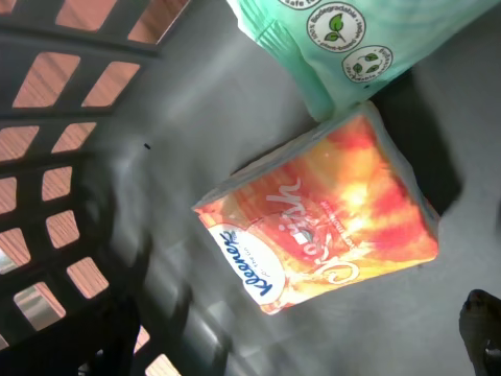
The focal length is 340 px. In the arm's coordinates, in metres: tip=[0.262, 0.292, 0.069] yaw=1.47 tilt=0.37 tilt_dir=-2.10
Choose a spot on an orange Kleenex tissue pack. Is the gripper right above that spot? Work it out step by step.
Orange Kleenex tissue pack: at (320, 213)
Spot straight below the gripper: (316, 270)
Offset right in the picture ≈ 0.002 m
Offset up in the picture ≈ 0.022 m
Picture right, in the arm's axes = (cos(yaw), sin(yaw)) = (cos(1.47), sin(1.47)) = (0.101, 0.995)
Picture up, in the arm's axes = (-sin(yaw), cos(yaw)) = (-0.995, 0.101)
Move = offset right × picture right + offset up × picture up = 0.002 × (0.101, 0.995) + 0.022 × (-0.995, 0.101) = (-0.022, 0.004) m
Goal = tip + move = (0.262, 0.292) + (-0.022, 0.004) = (0.240, 0.296) m
Distance to move = √((-0.022)² + 0.004²) = 0.022 m
Lined up (within 0.02 m)? 0.022 ≥ 0.02, so no
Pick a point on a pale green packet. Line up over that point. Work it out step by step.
Pale green packet: at (358, 42)
Spot straight below the gripper: (316, 270)
Offset right in the picture ≈ 0.011 m
Offset up in the picture ≈ 0.071 m
Picture right, in the arm's axes = (cos(yaw), sin(yaw)) = (cos(1.47), sin(1.47)) = (0.101, 0.995)
Picture up, in the arm's axes = (-sin(yaw), cos(yaw)) = (-0.995, 0.101)
Move = offset right × picture right + offset up × picture up = 0.011 × (0.101, 0.995) + 0.071 × (-0.995, 0.101) = (-0.070, 0.018) m
Goal = tip + move = (0.262, 0.292) + (-0.070, 0.018) = (0.192, 0.310) m
Distance to move = √((-0.070)² + 0.018²) = 0.072 m
Lined up before moving (within 0.02 m)? 0.072 ≥ 0.02, so no
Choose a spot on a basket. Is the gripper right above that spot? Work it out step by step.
Basket: at (24, 136)
Spot straight below the gripper: (316, 270)
Offset right in the picture ≈ -0.109 m
Offset up in the picture ≈ 0.041 m
Picture right, in the arm's axes = (cos(yaw), sin(yaw)) = (cos(1.47), sin(1.47)) = (0.101, 0.995)
Picture up, in the arm's axes = (-sin(yaw), cos(yaw)) = (-0.995, 0.101)
Move = offset right × picture right + offset up × picture up = -0.109 × (0.101, 0.995) + 0.041 × (-0.995, 0.101) = (-0.052, -0.104) m
Goal = tip + move = (0.262, 0.292) + (-0.052, -0.104) = (0.210, 0.188) m
Distance to move = √((-0.052)² + (-0.104)²) = 0.116 m
Lined up (within 0.02 m)? 0.116 ≥ 0.02, so no
